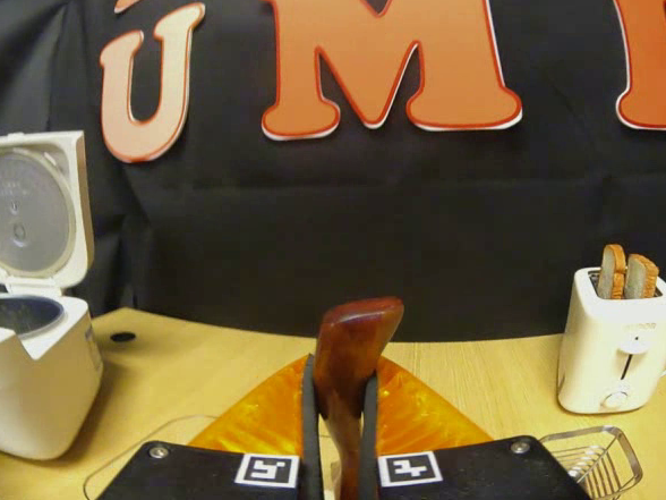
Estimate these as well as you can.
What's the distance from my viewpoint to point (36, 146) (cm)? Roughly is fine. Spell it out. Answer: Thirty-one centimetres
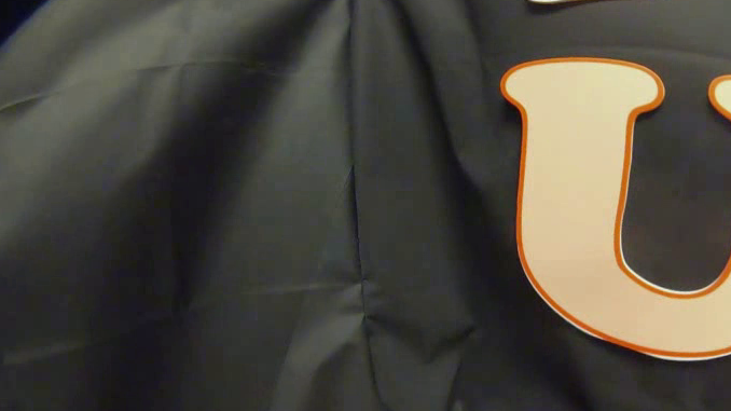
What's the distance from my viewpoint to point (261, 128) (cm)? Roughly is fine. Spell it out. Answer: Forty-eight centimetres
